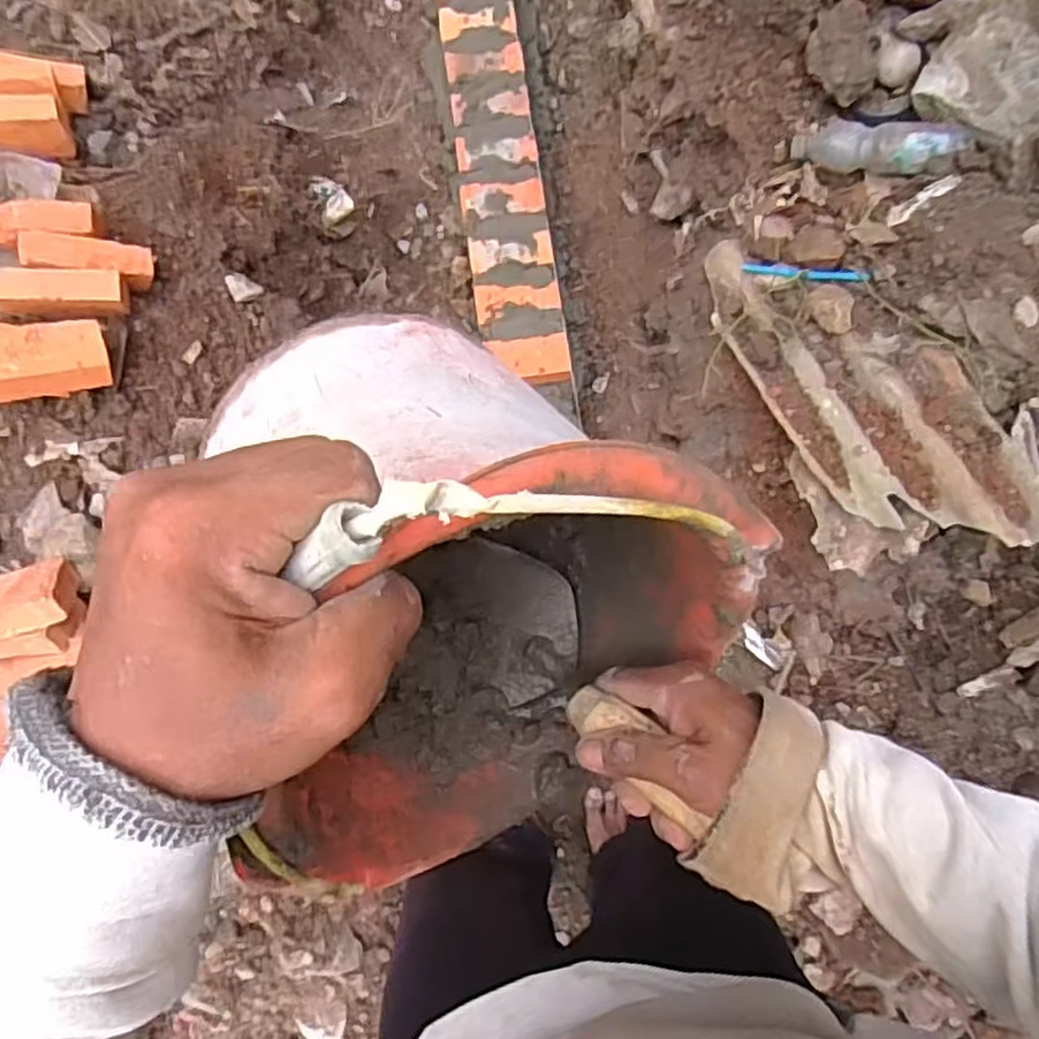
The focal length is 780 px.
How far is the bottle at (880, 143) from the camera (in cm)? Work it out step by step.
Edge pixels: (792, 140), (971, 146)
Physical span ≈ 24.4 cm
Span in pixels = √((971 − 792)² + (146 − 140)²) = 179 px
Depth = focal length × physical span ÷ span in pixels = 780 × 24.4 ÷ 179 = 106.3 cm
